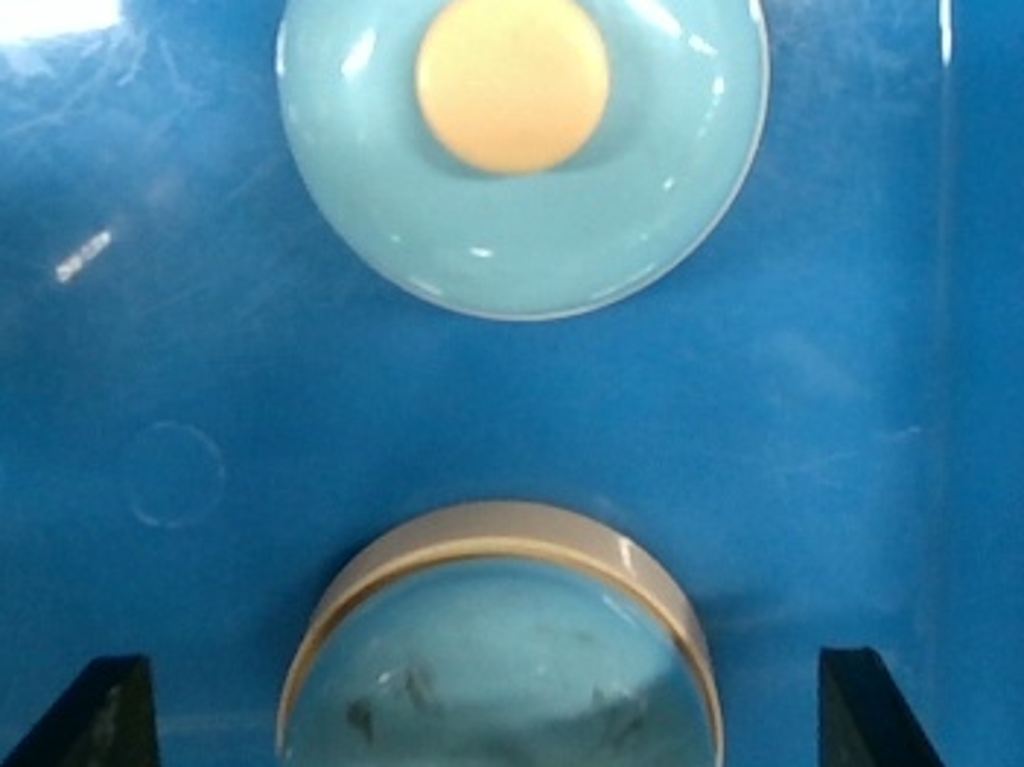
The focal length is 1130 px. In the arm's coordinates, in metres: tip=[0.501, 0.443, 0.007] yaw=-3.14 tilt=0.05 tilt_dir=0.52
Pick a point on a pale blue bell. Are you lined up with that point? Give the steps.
Pale blue bell: pixel (506, 736)
Spot straight below the gripper: (487, 672)
Gap right in the picture ≈ 0.006 m
Gap up in the picture ≈ 0.007 m (as if seen from straight overhead; perspective puts the point's pixel below the landing spot)
Picture right, in the arm's axes = (cos(yaw), sin(yaw)) = (cos(-3.14), sin(-3.14)) = (-1.000, -0.002)
Picture up, in the arm's axes = (-sin(yaw), cos(yaw)) = (0.002, -1.000)
Move = gap right · picture right + gap up · picture up = 0.006 · (-1.000, -0.002) + 0.007 · (0.002, -1.000) = (-0.006, -0.007) m
Goal = tip + move = (0.501, 0.443) + (-0.006, -0.007) = (0.495, 0.436) m
Distance to move = √((-0.006)² + (-0.007)²) = 0.009 m
Lined up (within 0.02 m)? 0.009 < 0.02, so yes
